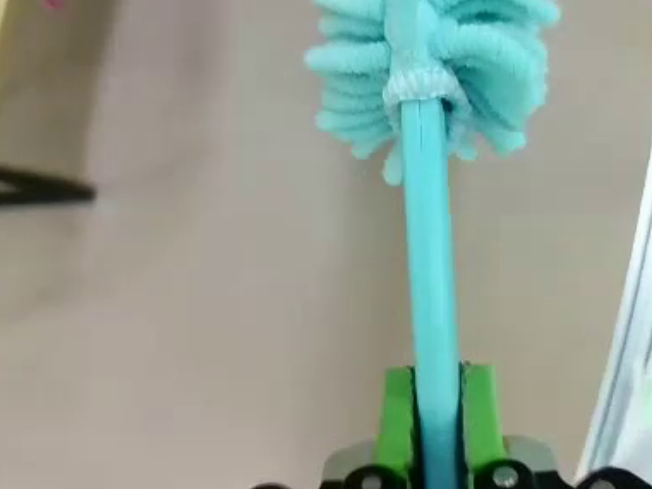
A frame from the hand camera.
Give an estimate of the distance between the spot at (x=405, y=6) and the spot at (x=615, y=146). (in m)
0.346 metres
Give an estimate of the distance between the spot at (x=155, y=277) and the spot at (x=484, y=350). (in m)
0.243 metres
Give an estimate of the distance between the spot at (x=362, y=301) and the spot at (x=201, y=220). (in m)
0.127 metres
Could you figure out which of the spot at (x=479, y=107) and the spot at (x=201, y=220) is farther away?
the spot at (x=201, y=220)
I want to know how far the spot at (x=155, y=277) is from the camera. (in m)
0.443 metres
